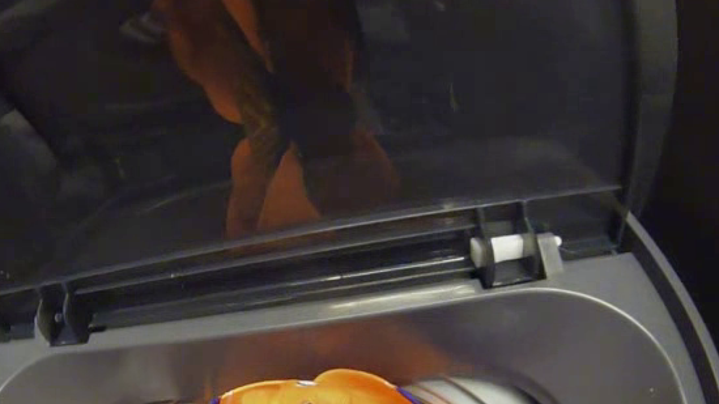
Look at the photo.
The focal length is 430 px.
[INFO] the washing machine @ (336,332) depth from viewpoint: 17.1 cm
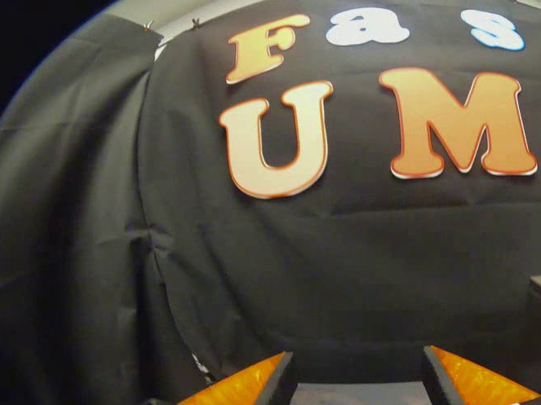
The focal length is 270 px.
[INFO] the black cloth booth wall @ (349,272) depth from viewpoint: 60.8 cm
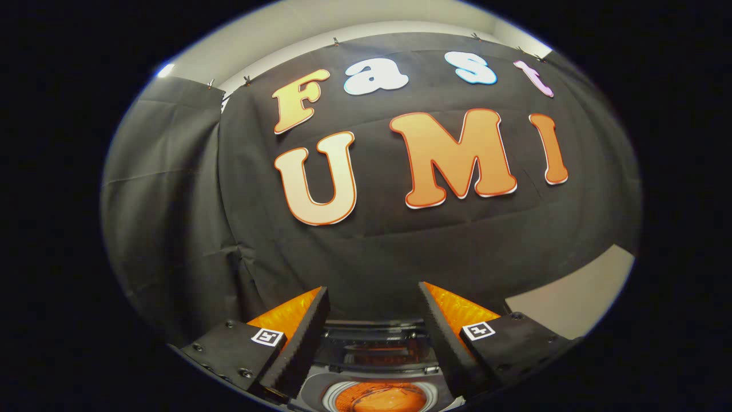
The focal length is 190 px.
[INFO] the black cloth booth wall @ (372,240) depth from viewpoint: 60.4 cm
